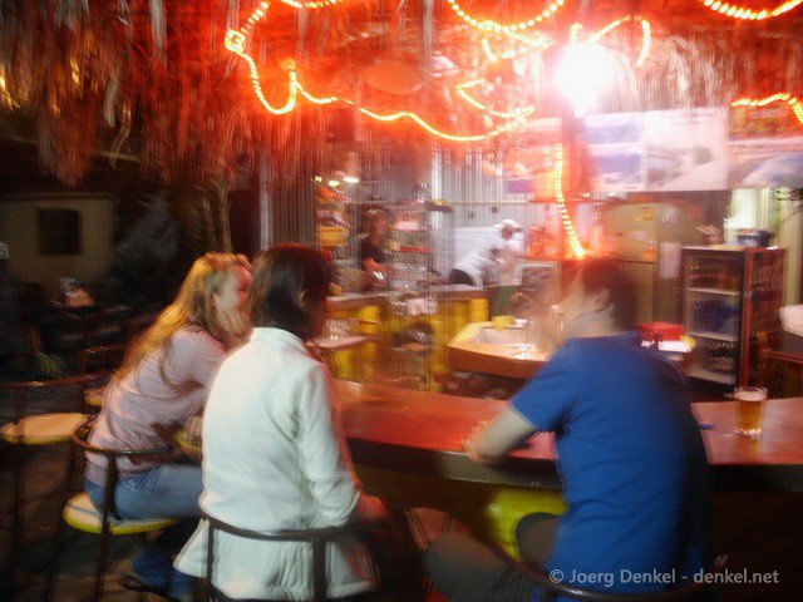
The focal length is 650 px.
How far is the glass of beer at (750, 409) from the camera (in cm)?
197.5
